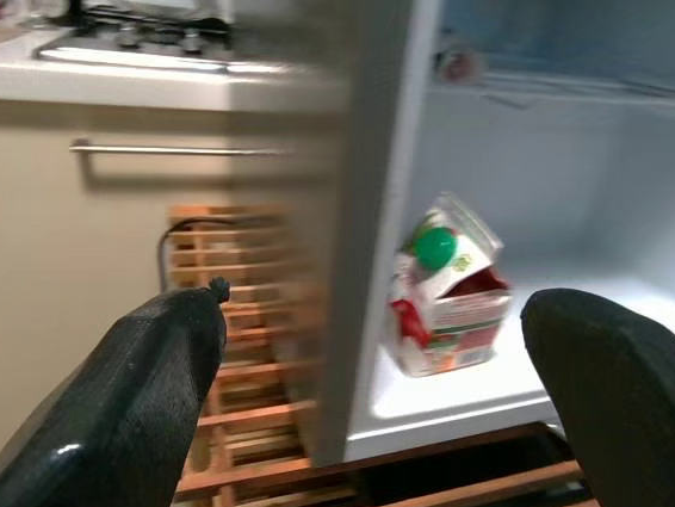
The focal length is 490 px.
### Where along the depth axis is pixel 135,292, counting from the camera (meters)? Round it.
0.68 meters.

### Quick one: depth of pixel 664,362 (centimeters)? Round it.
7 centimeters.

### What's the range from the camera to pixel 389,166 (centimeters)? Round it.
22 centimeters.

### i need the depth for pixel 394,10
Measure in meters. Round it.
0.19 meters.

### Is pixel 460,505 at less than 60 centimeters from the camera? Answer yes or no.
Yes.

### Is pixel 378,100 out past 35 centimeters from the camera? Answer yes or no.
No.

